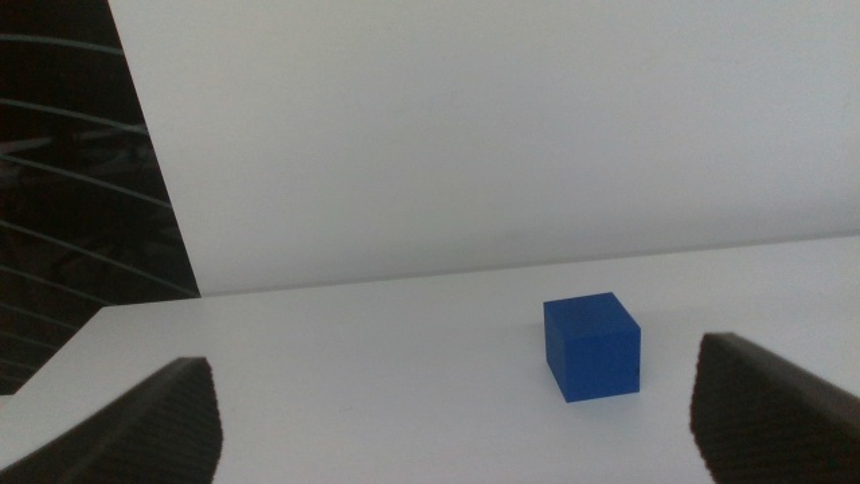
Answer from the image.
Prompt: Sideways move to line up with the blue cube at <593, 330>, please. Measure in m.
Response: 0.101 m to the right

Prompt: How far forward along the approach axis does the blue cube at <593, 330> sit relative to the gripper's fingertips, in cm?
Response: 24.3 cm

